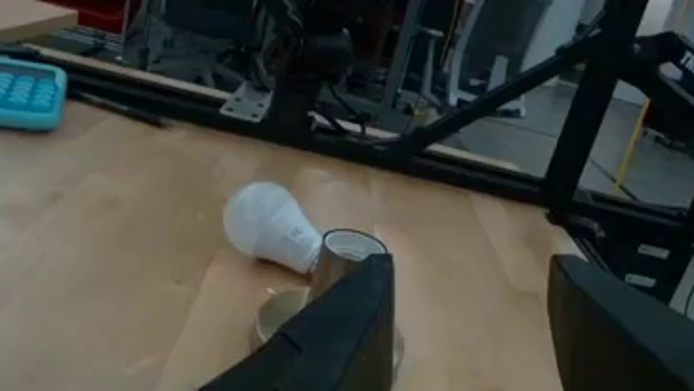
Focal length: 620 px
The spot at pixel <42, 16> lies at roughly 1.017 meters from the camera.
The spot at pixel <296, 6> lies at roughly 0.686 meters from the camera.
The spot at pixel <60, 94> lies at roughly 0.671 meters from the camera.
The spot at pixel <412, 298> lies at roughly 0.505 meters from the camera.
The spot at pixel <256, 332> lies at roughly 0.403 meters from the camera.
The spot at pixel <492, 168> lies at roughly 0.834 meters from the camera.
